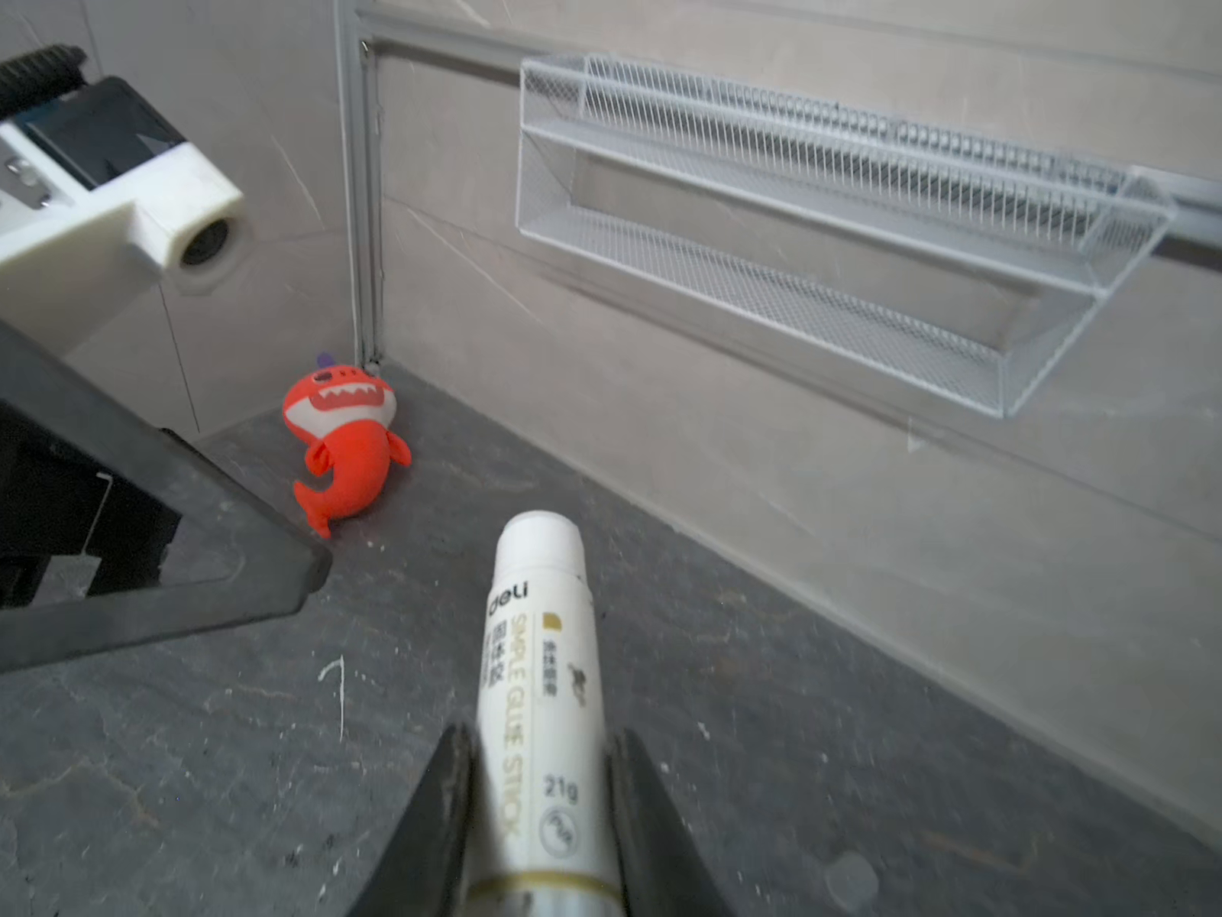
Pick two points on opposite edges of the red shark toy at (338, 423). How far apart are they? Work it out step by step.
True size ≈ 17.1 cm
Opposite edges: (322, 368), (363, 509)
Size in the image = √((363 − 322)² + (509 − 368)²) = 147 px
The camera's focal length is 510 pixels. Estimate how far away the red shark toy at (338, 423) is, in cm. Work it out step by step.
Distance from the camera = focal length × true size ÷ size in the image = 510 × 17.1 ÷ 147 = 59.3 cm
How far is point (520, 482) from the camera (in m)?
0.669
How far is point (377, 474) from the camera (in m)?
0.580
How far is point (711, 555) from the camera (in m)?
0.620
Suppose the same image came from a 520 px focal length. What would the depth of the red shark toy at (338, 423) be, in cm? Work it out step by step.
Distance from the camera = focal length × true size ÷ size in the image = 520 × 17.1 ÷ 147 = 60.5 cm
